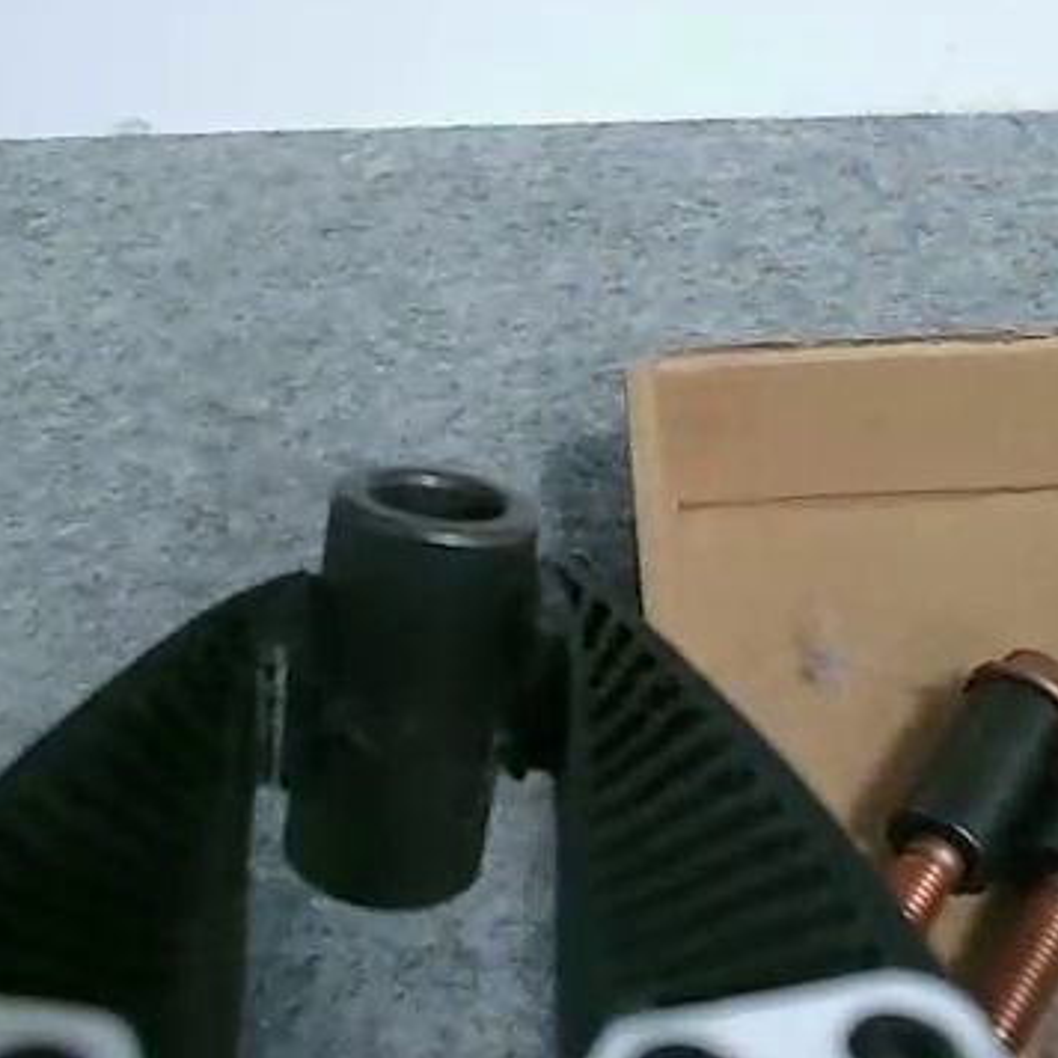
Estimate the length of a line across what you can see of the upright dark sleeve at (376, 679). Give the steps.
Actual size ≈ 2.1 cm
Edge pixels: (290, 653), (515, 721)
Apparent size = √((515 - 290)² + (721 - 653)²) = 235 px
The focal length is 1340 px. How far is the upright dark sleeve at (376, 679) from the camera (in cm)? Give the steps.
Depth = focal length · actual size / apparent size = 1340 · 2.1 / 235 = 12.0 cm
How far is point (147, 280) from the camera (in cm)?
39.5
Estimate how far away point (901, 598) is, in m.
0.270
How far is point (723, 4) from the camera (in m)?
0.428
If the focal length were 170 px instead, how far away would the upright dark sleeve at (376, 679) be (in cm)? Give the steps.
Depth = focal length · actual size / apparent size = 170 · 2.1 / 235 = 1.5 cm
